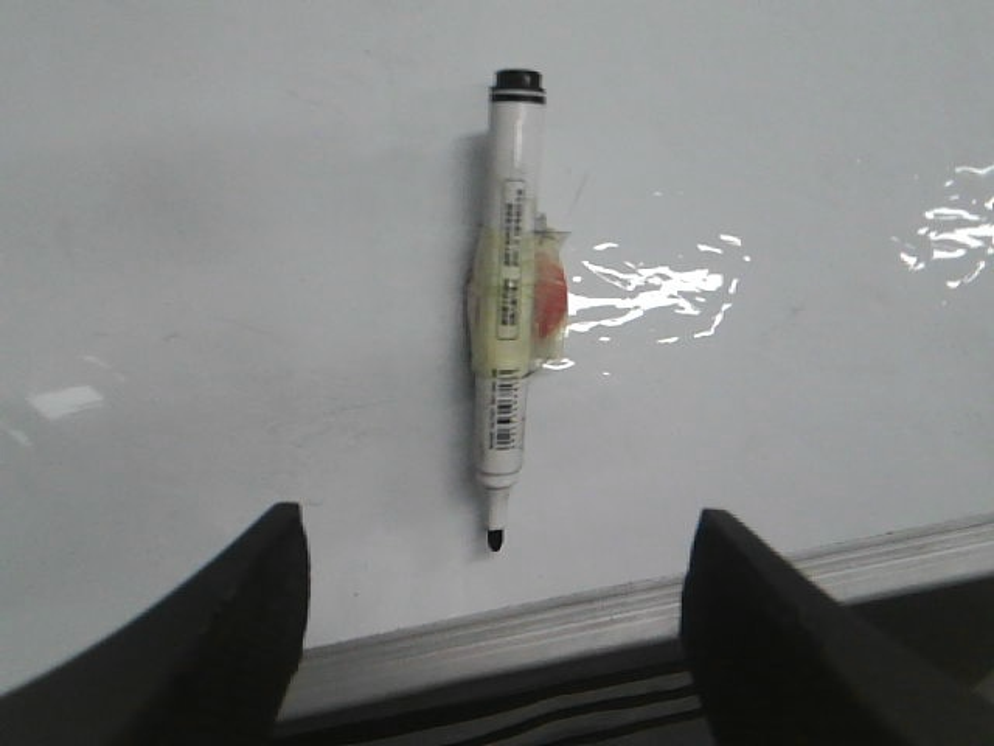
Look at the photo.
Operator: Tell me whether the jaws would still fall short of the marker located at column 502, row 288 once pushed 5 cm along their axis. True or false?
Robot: True.
